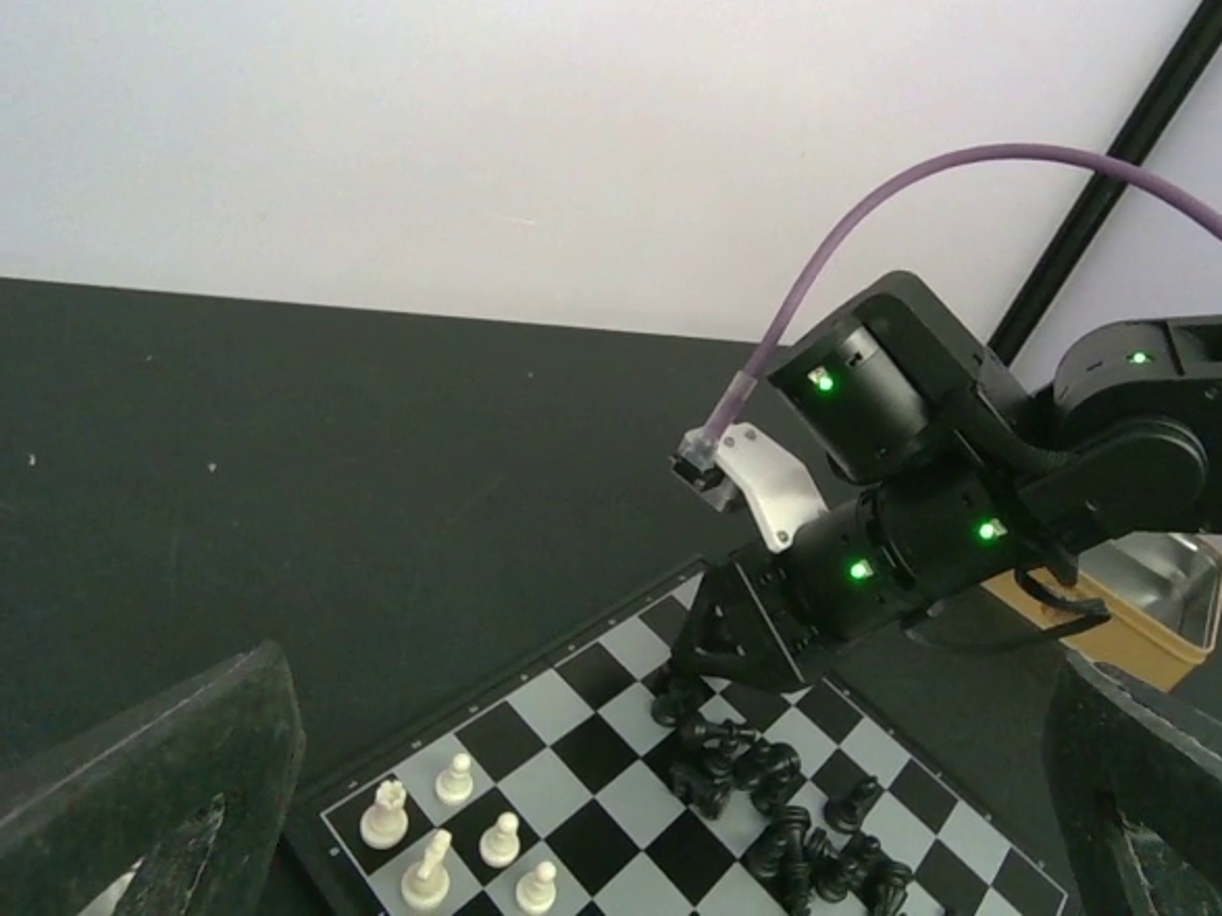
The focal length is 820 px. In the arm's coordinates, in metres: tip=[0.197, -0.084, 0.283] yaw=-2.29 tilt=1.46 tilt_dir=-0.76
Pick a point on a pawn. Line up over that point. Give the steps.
Pawn: at (538, 883)
Going straight down, the gripper lands: below the image
Gap right in the image ≈ 0.026 m
Gap up in the image ≈ 0.107 m
Image right, in the arm's axes = (cos(yaw), sin(yaw)) = (cos(-2.29), sin(-2.29)) = (-0.659, -0.752)
Image up, in the arm's axes = (-sin(yaw), cos(yaw)) = (0.752, -0.659)
Move = gap right × image right + gap up × image up = 0.026 × (-0.659, -0.752) + 0.107 × (0.752, -0.659) = (0.063, -0.090) m
Goal = tip + move = (0.197, -0.084) + (0.063, -0.090) = (0.260, -0.174) m
Distance to move = √(0.063² + (-0.090)²) = 0.110 m
Already lined up (within 0.02 m)? 0.110 ≥ 0.02, so no
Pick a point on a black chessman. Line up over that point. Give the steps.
Black chessman: at (844, 812)
Going straight down, the gripper lands: below the image
Gap right in the image ≈ 0.173 m
Gap up in the image ≈ 0.171 m
Image right, in the arm's axes = (cos(yaw), sin(yaw)) = (cos(-2.29), sin(-2.29)) = (-0.659, -0.752)
Image up, in the arm's axes = (-sin(yaw), cos(yaw)) = (0.752, -0.659)
Move = gap right × image right + gap up × image up = 0.173 × (-0.659, -0.752) + 0.171 × (0.752, -0.659) = (0.015, -0.243) m
Goal = tip + move = (0.197, -0.084) + (0.015, -0.243) = (0.212, -0.327) m
Distance to move = √(0.015² + (-0.243)²) = 0.243 m
Already lined up (within 0.02 m)? 0.243 ≥ 0.02, so no
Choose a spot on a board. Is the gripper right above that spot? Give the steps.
Board: at (571, 754)
Going straight down, the gripper lands: below the image
Gap right in the image ≈ 0.035 m
Gap up in the image ≈ 0.174 m
Image right, in the arm's axes = (cos(yaw), sin(yaw)) = (cos(-2.29), sin(-2.29)) = (-0.659, -0.752)
Image up, in the arm's axes = (-sin(yaw), cos(yaw)) = (0.752, -0.659)
Move = gap right × image right + gap up × image up = 0.035 × (-0.659, -0.752) + 0.174 × (0.752, -0.659) = (0.108, -0.141) m
Goal = tip + move = (0.197, -0.084) + (0.108, -0.141) = (0.305, -0.225) m
Distance to move = √(0.108² + (-0.141)²) = 0.178 m
Lined up (within 0.02 m)? 0.178 ≥ 0.02, so no
